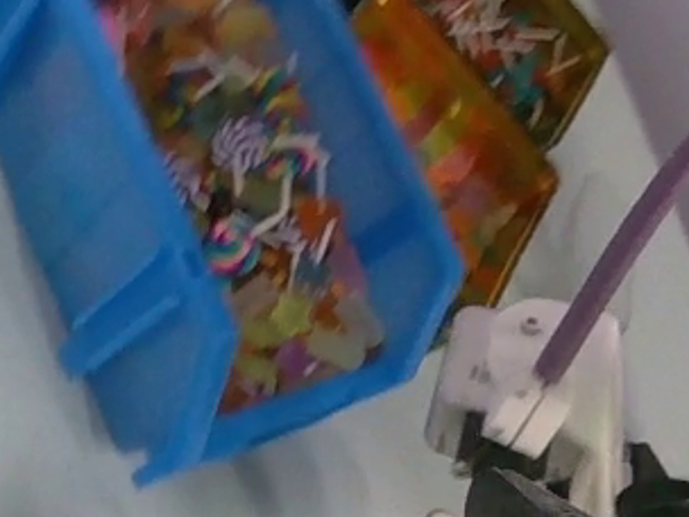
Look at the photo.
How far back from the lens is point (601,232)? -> I'd estimate 77.9 centimeters.
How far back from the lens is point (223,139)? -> I'd estimate 46.9 centimeters.
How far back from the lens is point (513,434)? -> I'd estimate 25.2 centimeters.
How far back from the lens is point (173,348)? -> I'd estimate 37.0 centimeters.
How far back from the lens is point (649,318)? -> I'd estimate 76.6 centimeters.
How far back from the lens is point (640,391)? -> I'd estimate 72.0 centimeters.
